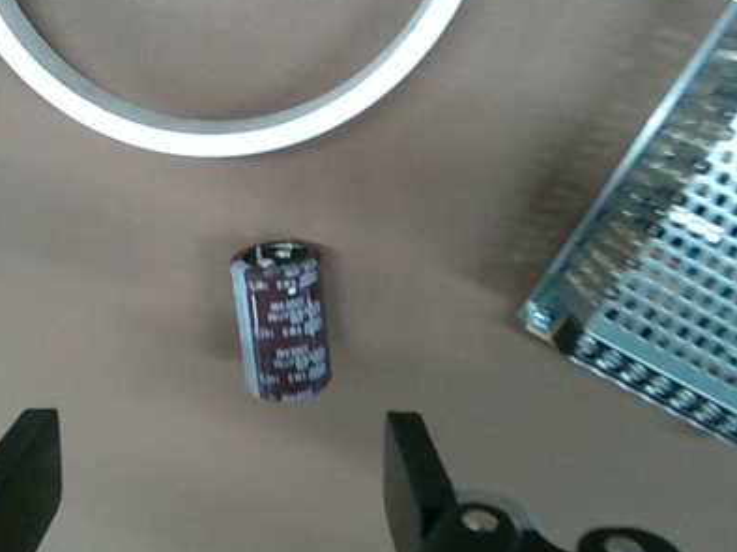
Operator: How far is the electrolytic capacitor seen at (274,276) in front of your fingers, counting only the gripper's forward direction?
Robot: 6.7 centimeters
Operator: The electrolytic capacitor seen at (274,276) is the target. How far do I shift sideways and vertically to align?
Robot: right 1.3 centimeters, up 3.0 centimeters
